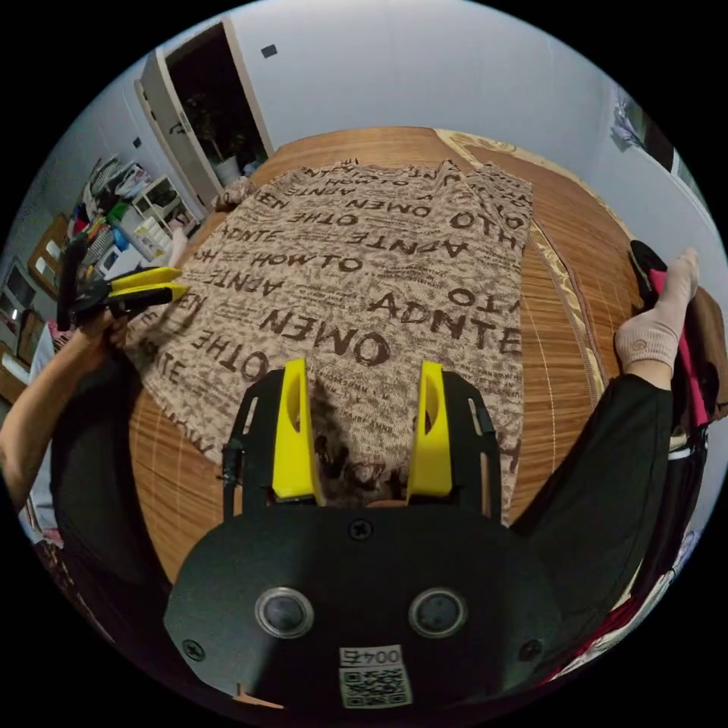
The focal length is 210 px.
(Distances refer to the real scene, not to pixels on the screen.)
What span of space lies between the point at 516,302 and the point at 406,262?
0.142 meters

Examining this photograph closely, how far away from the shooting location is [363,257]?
263 millimetres

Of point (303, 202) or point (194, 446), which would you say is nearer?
point (194, 446)

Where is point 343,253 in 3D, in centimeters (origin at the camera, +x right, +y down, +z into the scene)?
(-3.2, -16.4, 27.1)

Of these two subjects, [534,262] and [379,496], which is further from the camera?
[534,262]

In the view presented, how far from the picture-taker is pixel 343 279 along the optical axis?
254 mm

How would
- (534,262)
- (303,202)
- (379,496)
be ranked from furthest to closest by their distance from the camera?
(303,202), (534,262), (379,496)

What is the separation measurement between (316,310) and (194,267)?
0.350m

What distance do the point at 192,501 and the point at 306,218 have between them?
0.474 m

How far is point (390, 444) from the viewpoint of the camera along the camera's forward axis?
0.582ft

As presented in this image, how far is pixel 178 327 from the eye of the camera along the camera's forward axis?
0.910 ft

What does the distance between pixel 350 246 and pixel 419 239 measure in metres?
0.098

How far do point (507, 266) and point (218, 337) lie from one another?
39.6 centimetres

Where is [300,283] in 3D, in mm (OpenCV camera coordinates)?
(-87, -115, 260)

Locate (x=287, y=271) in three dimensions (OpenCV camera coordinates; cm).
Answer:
(-11.4, -14.3, 27.4)

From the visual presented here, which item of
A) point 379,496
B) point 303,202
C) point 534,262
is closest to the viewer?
point 379,496

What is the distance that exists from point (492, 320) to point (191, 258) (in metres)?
0.584

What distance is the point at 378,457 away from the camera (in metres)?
0.175

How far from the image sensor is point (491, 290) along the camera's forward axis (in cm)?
21.4

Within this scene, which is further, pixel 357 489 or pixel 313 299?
pixel 313 299

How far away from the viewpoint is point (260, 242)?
316 mm

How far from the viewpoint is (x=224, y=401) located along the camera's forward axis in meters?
0.215

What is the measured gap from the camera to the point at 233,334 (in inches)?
9.82
